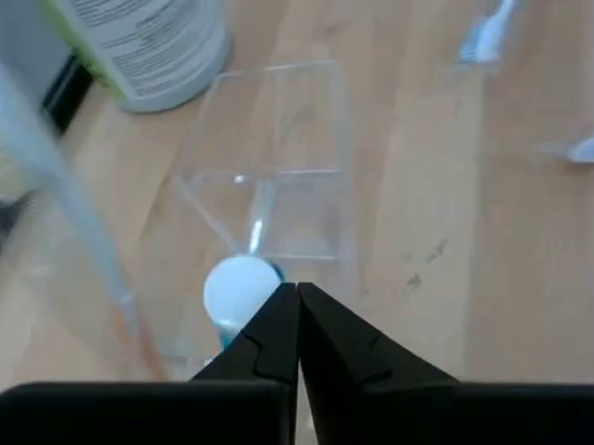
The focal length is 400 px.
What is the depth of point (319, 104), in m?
0.26
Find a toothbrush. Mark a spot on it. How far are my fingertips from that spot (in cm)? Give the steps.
Where the fingertips would meet: pixel (294, 296), depth ≈ 11.0 cm
Toothbrush: pixel (480, 51), depth ≈ 23.3 cm
Forward = object depth - fingertip depth = 23.3 - 11.0 = 12.3 cm
Right of the fingertips ≈ 12.1 cm
Down from the fingertips ≈ -12.2 cm
Straight-line distance = √(forward² + right² + down²) = √(12.3² + 12.1² + (-12.2)²) = 21.1 cm
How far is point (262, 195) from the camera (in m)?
0.24
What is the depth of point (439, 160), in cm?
21.7
